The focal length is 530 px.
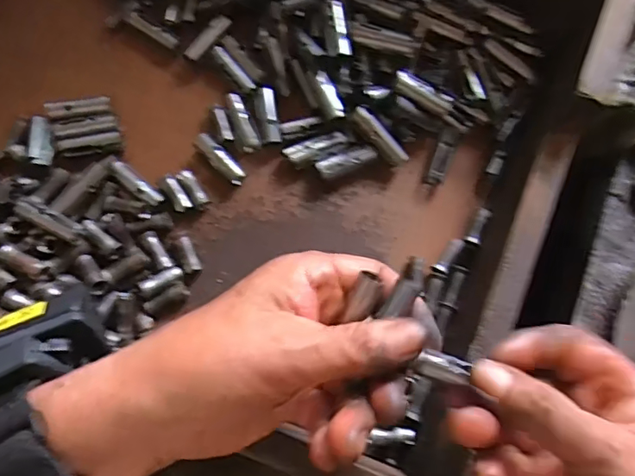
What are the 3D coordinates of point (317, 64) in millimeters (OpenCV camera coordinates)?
(0, -105, 323)

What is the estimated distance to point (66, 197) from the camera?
311mm

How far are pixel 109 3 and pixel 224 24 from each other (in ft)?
0.262

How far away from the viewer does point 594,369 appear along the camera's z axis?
224mm

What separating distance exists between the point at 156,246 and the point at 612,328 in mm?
261

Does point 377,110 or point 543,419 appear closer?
point 543,419

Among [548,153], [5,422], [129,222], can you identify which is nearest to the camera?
[5,422]

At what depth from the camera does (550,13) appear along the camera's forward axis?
1.112 feet

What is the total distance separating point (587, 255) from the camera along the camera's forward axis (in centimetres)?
30.6

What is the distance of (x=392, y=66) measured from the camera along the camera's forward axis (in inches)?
12.98

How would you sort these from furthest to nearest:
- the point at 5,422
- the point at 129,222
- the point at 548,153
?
1. the point at 129,222
2. the point at 548,153
3. the point at 5,422

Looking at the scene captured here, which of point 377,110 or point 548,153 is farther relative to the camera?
point 377,110

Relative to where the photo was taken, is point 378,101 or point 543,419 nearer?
point 543,419

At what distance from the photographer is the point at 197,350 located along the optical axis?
200mm

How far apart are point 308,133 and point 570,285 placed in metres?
0.184

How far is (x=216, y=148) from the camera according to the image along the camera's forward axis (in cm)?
33.0

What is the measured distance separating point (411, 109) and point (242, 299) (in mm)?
180

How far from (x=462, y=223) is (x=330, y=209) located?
0.278 feet

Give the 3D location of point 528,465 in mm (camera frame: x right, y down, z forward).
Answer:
(91, 98, 227)

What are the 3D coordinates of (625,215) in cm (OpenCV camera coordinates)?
(18.2, -1.4, 31.0)

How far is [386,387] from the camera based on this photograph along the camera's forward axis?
213 millimetres

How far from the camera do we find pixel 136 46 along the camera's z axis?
352 mm

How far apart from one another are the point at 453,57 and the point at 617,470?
9.98 inches
